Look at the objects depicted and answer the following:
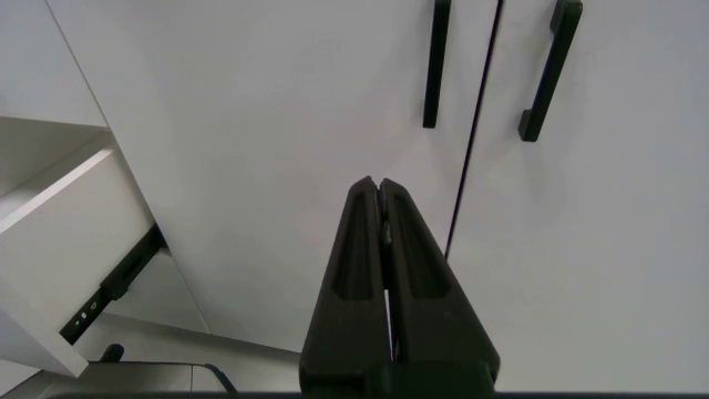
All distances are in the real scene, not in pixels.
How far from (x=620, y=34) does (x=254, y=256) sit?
17.93 inches

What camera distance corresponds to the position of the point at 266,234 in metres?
0.466

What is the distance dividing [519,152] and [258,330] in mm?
509

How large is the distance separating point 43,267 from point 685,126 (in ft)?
2.042

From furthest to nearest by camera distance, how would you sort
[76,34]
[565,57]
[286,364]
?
[286,364] → [76,34] → [565,57]

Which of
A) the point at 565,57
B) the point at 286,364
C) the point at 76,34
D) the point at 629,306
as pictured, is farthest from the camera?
the point at 286,364

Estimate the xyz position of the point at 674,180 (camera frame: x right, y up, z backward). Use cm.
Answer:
(29.4, 1.9, -32.3)

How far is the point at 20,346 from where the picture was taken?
1.275 ft

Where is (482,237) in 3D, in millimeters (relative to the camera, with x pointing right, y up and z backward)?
(148, -42, -404)

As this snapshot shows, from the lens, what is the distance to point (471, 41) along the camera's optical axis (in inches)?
11.08

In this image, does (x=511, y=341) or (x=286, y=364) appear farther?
(x=286, y=364)

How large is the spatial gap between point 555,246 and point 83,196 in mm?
538

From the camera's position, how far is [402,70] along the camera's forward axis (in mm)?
304

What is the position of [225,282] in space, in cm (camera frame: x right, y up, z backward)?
(-19.3, -12.6, -55.5)

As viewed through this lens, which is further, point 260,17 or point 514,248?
point 514,248

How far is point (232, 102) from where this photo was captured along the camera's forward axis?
35.4cm

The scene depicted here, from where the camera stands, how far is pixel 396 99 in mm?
321

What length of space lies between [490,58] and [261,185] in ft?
0.878

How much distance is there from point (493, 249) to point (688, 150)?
0.194m

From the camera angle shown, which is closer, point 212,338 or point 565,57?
point 565,57

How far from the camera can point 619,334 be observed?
18.17 inches

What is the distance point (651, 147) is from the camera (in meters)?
0.308

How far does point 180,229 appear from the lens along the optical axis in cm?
50.0
